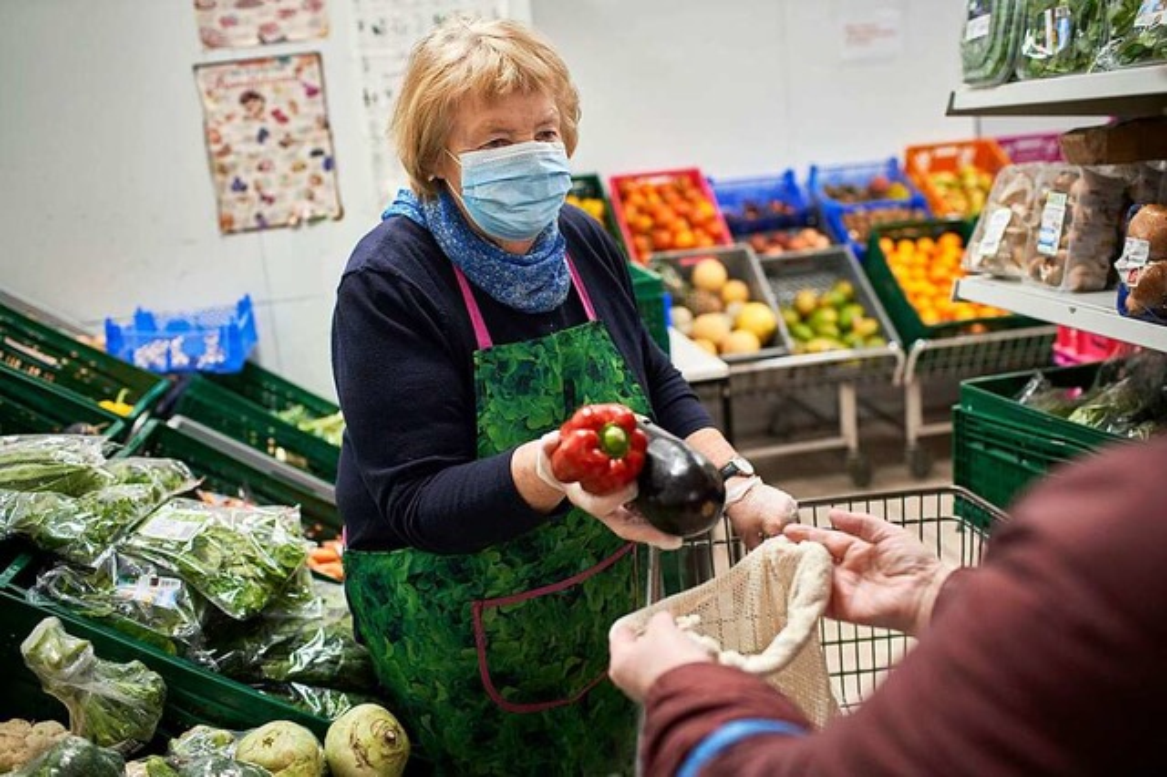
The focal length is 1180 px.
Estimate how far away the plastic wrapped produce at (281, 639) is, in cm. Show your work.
Edge pixels: (206, 641), (357, 641)
True size ≈ 29.6 cm
Size in pixels = 357 - 206 = 151 px
Depth = focal length · true size / size in pixels = 1180 · 29.6 / 151 = 231.3 cm
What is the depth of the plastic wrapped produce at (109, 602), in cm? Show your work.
Edge pixels: (42, 572), (203, 638)
True size ≈ 32.2 cm
Size in pixels = √((203 - 42)² + (638 - 572)²) = 174 px
Depth = focal length · true size / size in pixels = 1180 · 32.2 / 174 = 218.4 cm
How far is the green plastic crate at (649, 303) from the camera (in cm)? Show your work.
Edge pixels: (645, 267), (667, 354)
True size ≈ 25.3 cm
Size in pixels = √((667 - 645)² + (354 - 267)²) = 90 px
Depth = focal length · true size / size in pixels = 1180 · 25.3 / 90 = 331.7 cm
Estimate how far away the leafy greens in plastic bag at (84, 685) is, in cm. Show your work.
Edge pixels: (19, 648), (160, 721)
True size ≈ 26.1 cm
Size in pixels = √((160 - 19)² + (721 - 648)²) = 159 px
Depth = focal length · true size / size in pixels = 1180 · 26.1 / 159 = 193.7 cm
